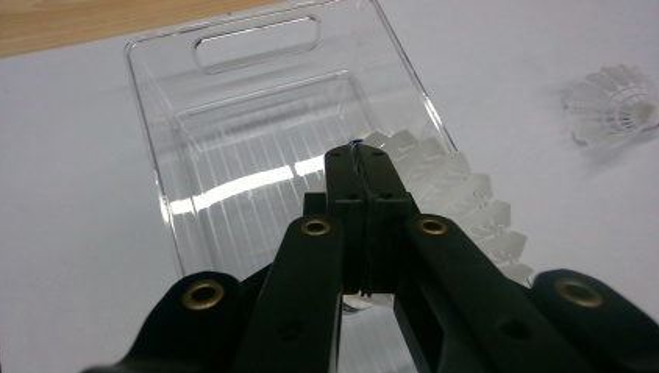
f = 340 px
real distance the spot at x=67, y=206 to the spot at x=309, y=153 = 0.172 m
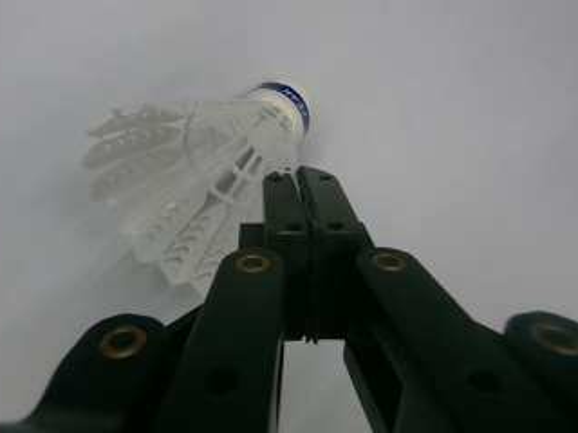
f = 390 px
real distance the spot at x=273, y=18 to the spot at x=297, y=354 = 0.149 m
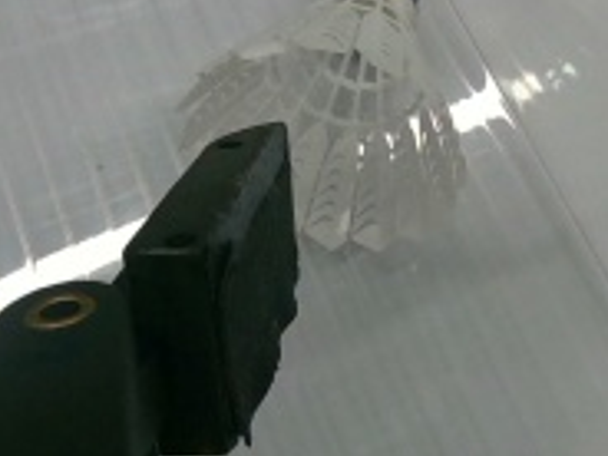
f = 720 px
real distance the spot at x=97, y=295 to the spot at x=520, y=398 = 0.128 m
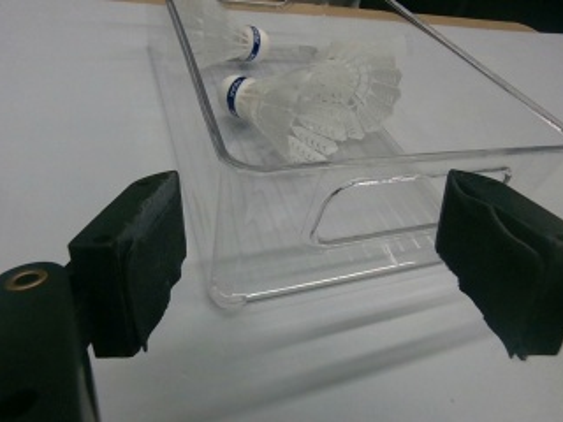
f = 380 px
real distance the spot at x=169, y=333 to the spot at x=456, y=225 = 0.113 m
